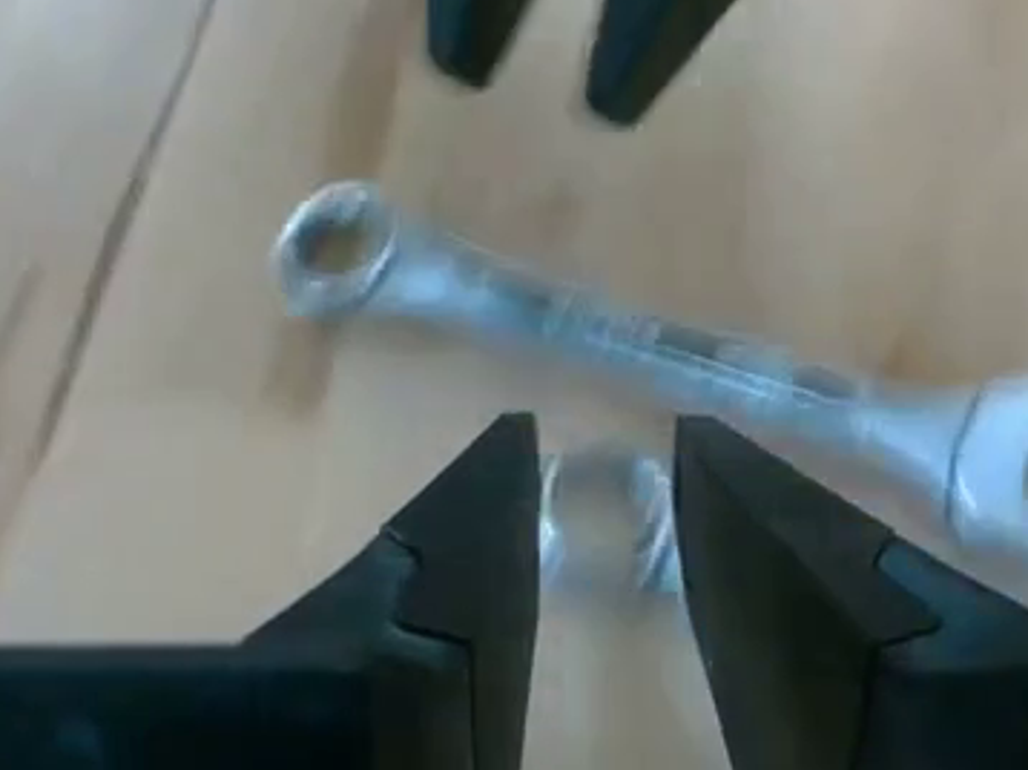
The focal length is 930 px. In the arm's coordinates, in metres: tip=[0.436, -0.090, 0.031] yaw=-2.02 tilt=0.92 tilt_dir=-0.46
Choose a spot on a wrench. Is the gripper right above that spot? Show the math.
Wrench: at (960, 441)
Going straight down, the gripper lands at: (589, 547)
Error right in the picture: about 0.059 m
Error up in the picture: about 0.016 m
Picture right, in the arm's axes = (cos(yaw), sin(yaw)) = (cos(-2.02), sin(-2.02)) = (-0.434, -0.901)
Picture up, in the arm's axes = (-sin(yaw), cos(yaw)) = (0.901, -0.434)
Move = error right * picture right + error up * picture up = 0.059 * (-0.434, -0.901) + 0.016 * (0.901, -0.434) = (-0.011, -0.060) m
New position = tip + move = (0.436, -0.090) + (-0.011, -0.060) = (0.425, -0.150) m
Length of the move = sqrt((-0.011)^2 + (-0.060)^2) = 0.061 m
Lined up (within 0.02 m)? 0.061 >= 0.02, so no
